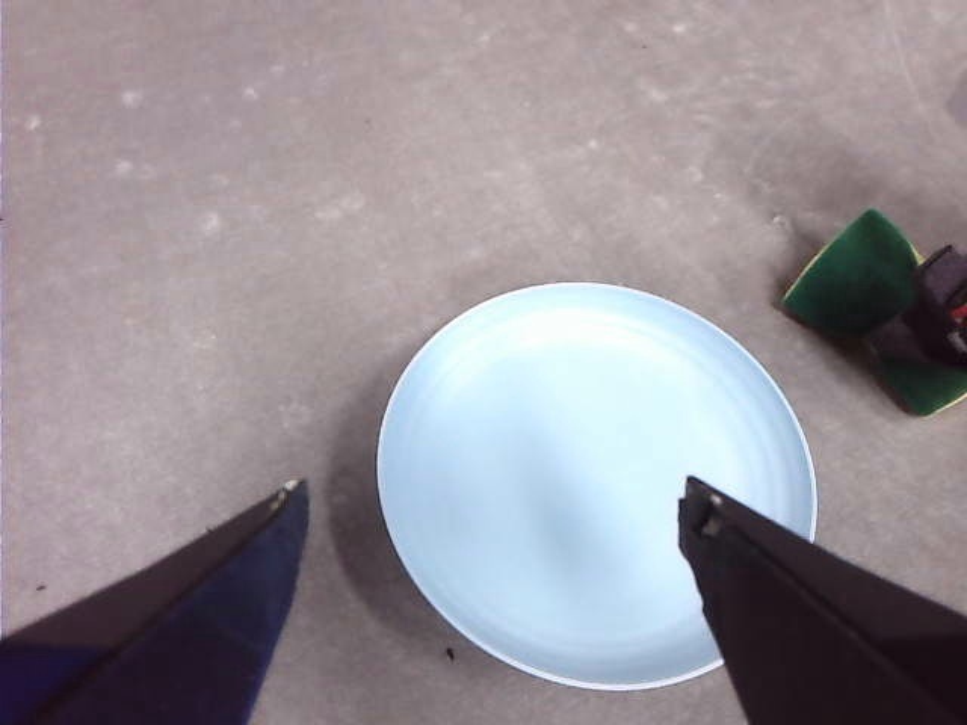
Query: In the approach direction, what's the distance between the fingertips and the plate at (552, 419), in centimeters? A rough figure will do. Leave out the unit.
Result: 21
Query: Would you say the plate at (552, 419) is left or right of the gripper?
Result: right
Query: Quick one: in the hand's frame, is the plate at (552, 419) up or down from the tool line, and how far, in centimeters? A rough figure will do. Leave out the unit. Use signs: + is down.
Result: 8
